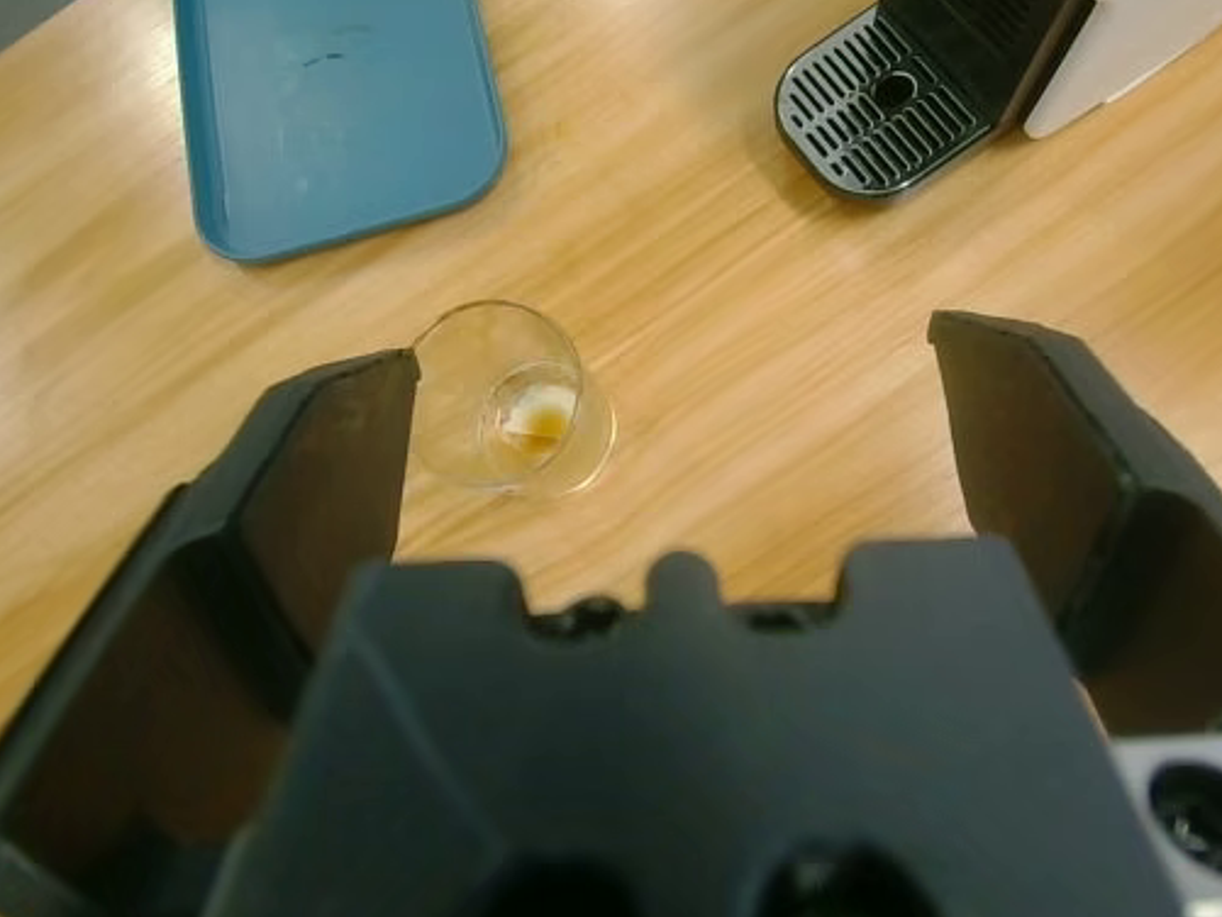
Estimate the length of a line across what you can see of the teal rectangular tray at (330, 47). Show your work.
True size: about 17.1 cm
Opposite edges: (179, 87), (478, 14)
Apparent size = sqrt((478 - 179)^2 + (87 - 14)^2) = 308 px
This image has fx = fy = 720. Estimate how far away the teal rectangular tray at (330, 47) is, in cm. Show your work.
Distance = focal length * true size / apparent size = 720 * 17.1 / 308 = 40.0 cm
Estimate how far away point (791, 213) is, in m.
0.353
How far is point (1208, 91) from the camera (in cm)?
34.1
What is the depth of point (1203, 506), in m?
0.071
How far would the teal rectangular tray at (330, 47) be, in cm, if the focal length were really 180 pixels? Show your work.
Distance = focal length * true size / apparent size = 180 * 17.1 / 308 = 10.0 cm
